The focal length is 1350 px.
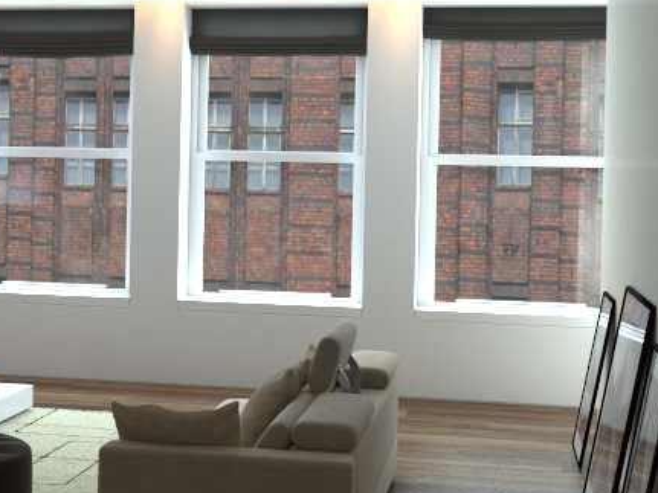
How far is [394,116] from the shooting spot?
10.3 meters

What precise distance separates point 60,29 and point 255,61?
164cm

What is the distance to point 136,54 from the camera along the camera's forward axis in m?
10.5

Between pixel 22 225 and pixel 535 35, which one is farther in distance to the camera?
pixel 22 225

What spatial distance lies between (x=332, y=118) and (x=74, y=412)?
3202 millimetres

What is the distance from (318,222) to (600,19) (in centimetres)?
265

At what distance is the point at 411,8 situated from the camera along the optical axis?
1028 centimetres

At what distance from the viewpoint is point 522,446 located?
344 inches

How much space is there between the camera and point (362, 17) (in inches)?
417

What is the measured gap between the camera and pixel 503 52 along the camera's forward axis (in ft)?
34.7

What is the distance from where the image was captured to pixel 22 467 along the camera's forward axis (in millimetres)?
6185

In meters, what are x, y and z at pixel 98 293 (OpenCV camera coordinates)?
(-1.87, 0.39, 10.91)

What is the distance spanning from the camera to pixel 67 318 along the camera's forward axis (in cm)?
1072

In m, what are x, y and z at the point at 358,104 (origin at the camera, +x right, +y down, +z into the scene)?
(0.23, -1.12, 10.72)

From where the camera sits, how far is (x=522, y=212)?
34.7ft

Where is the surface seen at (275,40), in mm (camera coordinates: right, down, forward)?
(-422, -1628, 10641)

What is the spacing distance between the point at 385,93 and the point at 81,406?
326 centimetres

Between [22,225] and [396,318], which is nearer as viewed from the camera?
[396,318]

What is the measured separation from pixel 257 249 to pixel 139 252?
945 millimetres

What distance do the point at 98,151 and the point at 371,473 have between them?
5.58 metres
